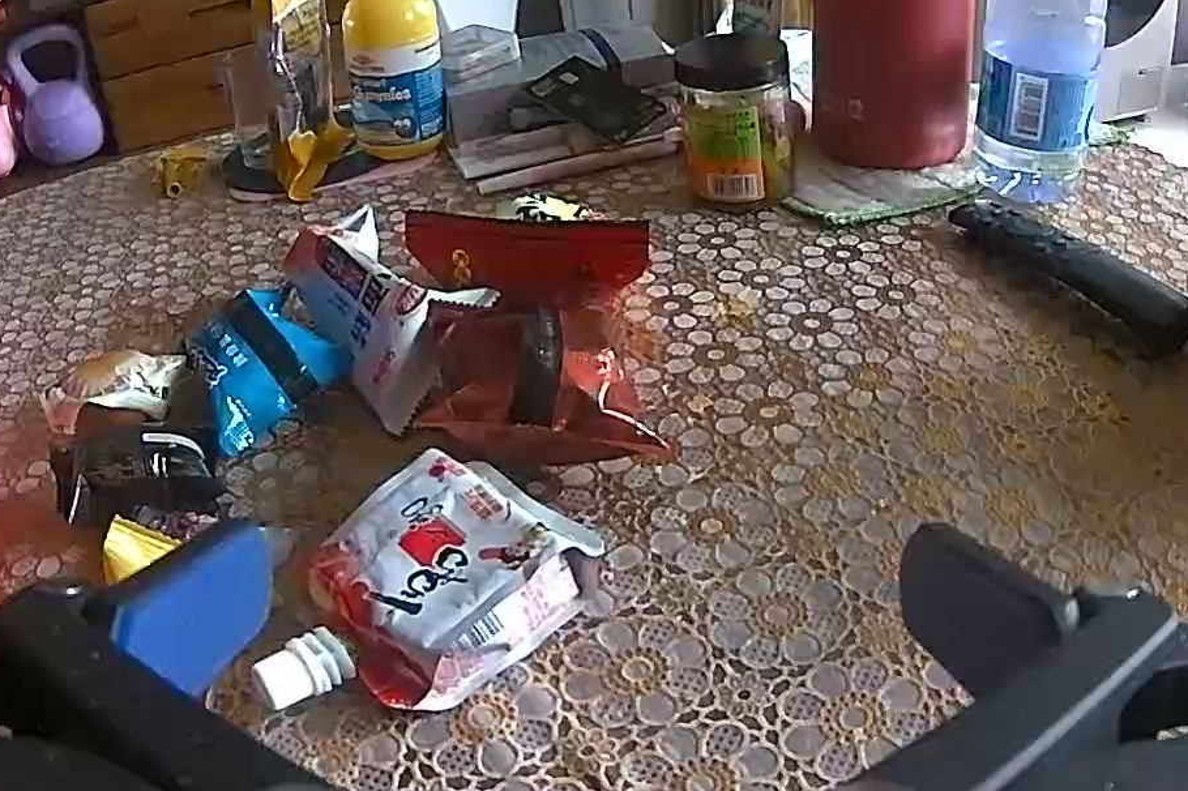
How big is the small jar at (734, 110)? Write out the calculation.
Physical span ≈ 9.3 cm
Opposite edges: (729, 33), (742, 206)
Apparent span = √((742 − 729)² + (206 − 33)²) = 173 px
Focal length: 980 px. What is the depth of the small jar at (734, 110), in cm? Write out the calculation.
Distance from the camera = focal length × physical span / apparent span = 980 × 9.3 / 173 = 52.7 cm
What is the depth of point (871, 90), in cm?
52.3
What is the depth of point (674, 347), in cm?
41.4
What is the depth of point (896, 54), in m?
0.510
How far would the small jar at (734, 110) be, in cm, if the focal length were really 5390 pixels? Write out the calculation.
Distance from the camera = focal length × physical span / apparent span = 5390 × 9.3 / 173 = 289.8 cm
